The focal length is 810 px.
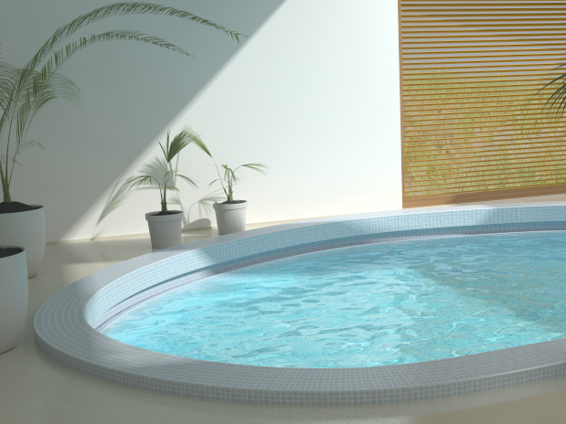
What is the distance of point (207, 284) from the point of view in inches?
321

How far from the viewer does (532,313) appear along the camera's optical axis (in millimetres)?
6477

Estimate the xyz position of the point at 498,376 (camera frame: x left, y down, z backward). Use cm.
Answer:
(-113, 86, -417)

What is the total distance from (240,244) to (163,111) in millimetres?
2058

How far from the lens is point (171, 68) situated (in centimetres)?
972

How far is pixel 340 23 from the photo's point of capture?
33.6ft

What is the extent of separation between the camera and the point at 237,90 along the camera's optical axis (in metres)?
9.98

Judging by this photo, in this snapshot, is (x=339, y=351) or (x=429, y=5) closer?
(x=339, y=351)

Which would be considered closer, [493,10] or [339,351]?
[339,351]

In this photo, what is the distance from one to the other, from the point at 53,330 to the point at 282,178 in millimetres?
5172

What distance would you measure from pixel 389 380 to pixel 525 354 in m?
0.86

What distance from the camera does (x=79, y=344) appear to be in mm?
5131

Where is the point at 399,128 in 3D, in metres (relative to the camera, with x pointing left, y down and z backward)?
(-1.53, -1.10, -10.66)

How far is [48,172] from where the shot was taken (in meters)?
9.45

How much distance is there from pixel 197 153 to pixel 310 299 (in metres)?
3.25

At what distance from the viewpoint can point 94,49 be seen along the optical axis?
944 centimetres

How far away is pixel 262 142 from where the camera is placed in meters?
10.1

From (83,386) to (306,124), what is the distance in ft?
20.5

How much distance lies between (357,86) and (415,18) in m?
8.25

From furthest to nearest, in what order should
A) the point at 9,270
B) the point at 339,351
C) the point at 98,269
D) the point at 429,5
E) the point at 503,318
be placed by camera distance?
the point at 429,5 > the point at 98,269 > the point at 503,318 > the point at 339,351 > the point at 9,270

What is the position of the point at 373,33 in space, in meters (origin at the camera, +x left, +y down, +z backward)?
(-1.16, -2.27, -10.40)

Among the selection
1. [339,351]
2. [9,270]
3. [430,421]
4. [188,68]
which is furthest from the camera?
[188,68]
